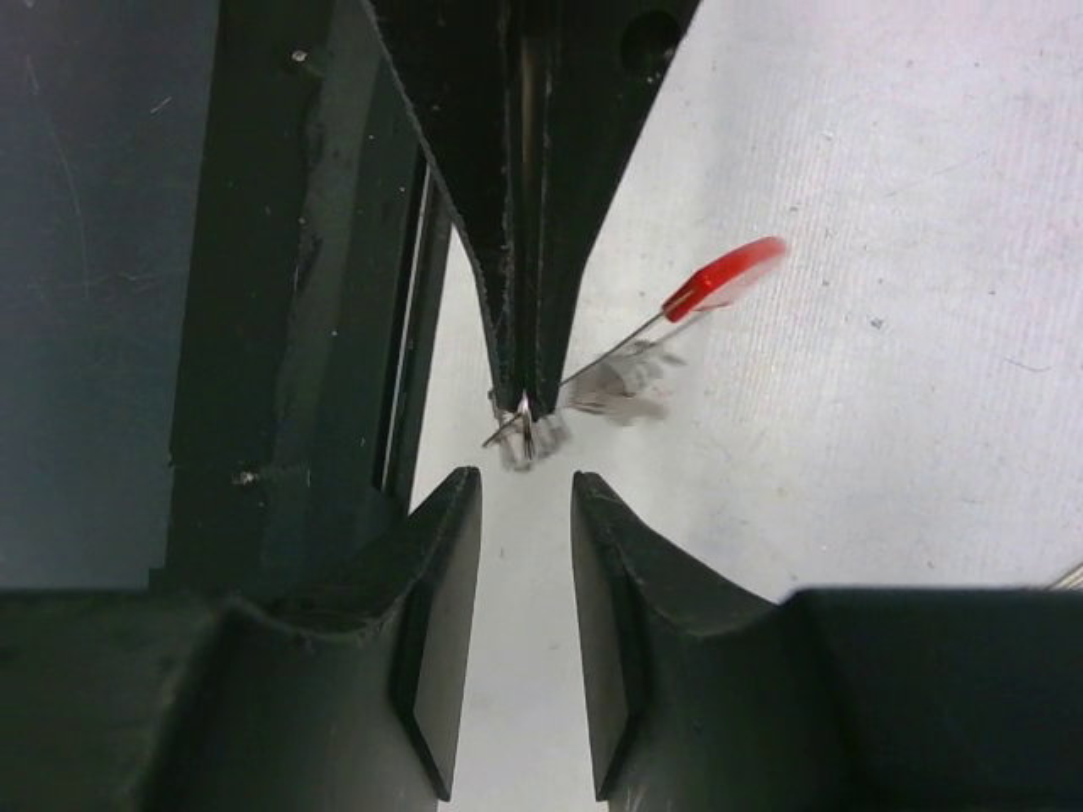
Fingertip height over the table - 20 cm
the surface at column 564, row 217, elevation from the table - 24 cm
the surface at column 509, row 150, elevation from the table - 25 cm
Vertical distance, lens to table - 35 cm
